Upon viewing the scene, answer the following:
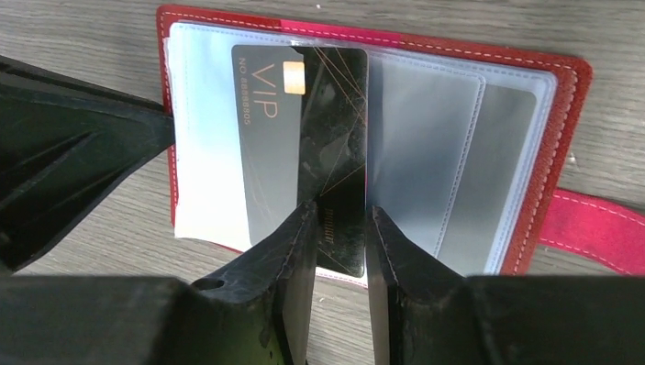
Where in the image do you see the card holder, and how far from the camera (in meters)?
(570, 123), 0.116 meters

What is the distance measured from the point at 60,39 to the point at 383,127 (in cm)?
16.4

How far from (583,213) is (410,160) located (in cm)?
5.9

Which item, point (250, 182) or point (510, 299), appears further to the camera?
point (250, 182)

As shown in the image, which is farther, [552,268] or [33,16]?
[33,16]

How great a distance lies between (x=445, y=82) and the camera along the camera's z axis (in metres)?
0.124

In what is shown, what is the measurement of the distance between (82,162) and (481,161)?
0.139 meters

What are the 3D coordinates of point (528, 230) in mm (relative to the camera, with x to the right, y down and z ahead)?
(70, 16, 131)

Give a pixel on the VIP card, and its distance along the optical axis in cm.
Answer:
[301,146], 14.8 cm

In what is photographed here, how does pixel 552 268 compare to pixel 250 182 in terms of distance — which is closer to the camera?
pixel 552 268

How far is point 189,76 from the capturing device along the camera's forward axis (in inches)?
6.39

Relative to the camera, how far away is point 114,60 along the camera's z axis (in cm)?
18.4

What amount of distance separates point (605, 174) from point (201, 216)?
0.159m

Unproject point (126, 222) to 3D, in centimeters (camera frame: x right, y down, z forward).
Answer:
(-10.8, 2.2, 22.6)

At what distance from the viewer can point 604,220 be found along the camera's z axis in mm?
123

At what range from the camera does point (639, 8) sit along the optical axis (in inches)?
3.97

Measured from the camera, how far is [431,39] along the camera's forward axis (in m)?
0.125

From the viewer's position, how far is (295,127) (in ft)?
0.480

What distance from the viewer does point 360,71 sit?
128 mm
